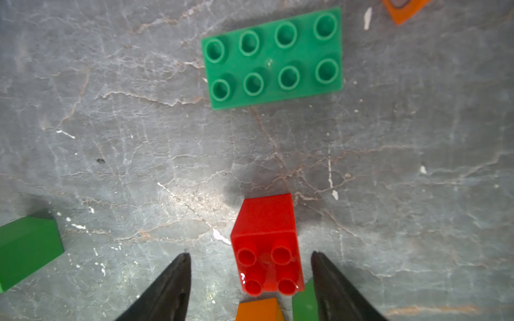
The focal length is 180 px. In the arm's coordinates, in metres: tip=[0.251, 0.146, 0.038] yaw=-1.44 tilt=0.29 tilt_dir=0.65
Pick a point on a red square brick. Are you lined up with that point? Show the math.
Red square brick: at (265, 222)
Going straight down, the gripper lands at: (253, 262)
Offset right in the picture ≈ 0.006 m
Offset up in the picture ≈ 0.019 m
Picture right, in the arm's axes = (cos(yaw), sin(yaw)) = (cos(-1.44), sin(-1.44)) = (0.130, -0.991)
Picture up, in the arm's axes = (-sin(yaw), cos(yaw)) = (0.991, 0.130)
Move = offset right · picture right + offset up · picture up = 0.006 · (0.130, -0.991) + 0.019 · (0.991, 0.130) = (0.020, -0.003) m
Target = tip + move = (0.251, 0.146) + (0.020, -0.003) = (0.271, 0.143) m
Length of the move = √(0.020² + (-0.003)²) = 0.02022 m
Lined up (within 0.02 m)? 0.02022 ≥ 0.02, so no
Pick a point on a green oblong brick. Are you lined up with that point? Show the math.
Green oblong brick: at (273, 58)
Going straight down, the gripper lands at: (253, 262)
Offset right in the picture ≈ 0.007 m
Offset up in the picture ≈ 0.095 m
Picture right, in the arm's axes = (cos(yaw), sin(yaw)) = (cos(-1.44), sin(-1.44)) = (0.130, -0.991)
Picture up, in the arm's axes = (-sin(yaw), cos(yaw)) = (0.991, 0.130)
Move = offset right · picture right + offset up · picture up = 0.007 · (0.130, -0.991) + 0.095 · (0.991, 0.130) = (0.095, 0.005) m
Target = tip + move = (0.251, 0.146) + (0.095, 0.005) = (0.346, 0.151) m
Length of the move = √(0.095² + 0.005²) = 0.095 m
Lined up (within 0.02 m)? 0.095 ≥ 0.02, so no
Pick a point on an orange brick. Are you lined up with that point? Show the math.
Orange brick: at (259, 309)
Going straight down, the gripper lands at: (253, 262)
Offset right in the picture ≈ 0.001 m
Offset up in the picture ≈ -0.061 m
Picture right, in the arm's axes = (cos(yaw), sin(yaw)) = (cos(-1.44), sin(-1.44)) = (0.130, -0.991)
Picture up, in the arm's axes = (-sin(yaw), cos(yaw)) = (0.991, 0.130)
Move = offset right · picture right + offset up · picture up = 0.001 · (0.130, -0.991) + (-0.061) · (0.991, 0.130) = (-0.060, -0.009) m
Target = tip + move = (0.251, 0.146) + (-0.060, -0.009) = (0.191, 0.137) m
Length of the move = √((-0.060)² + (-0.009)²) = 0.061 m
Lined up (within 0.02 m)? 0.061 ≥ 0.02, so no
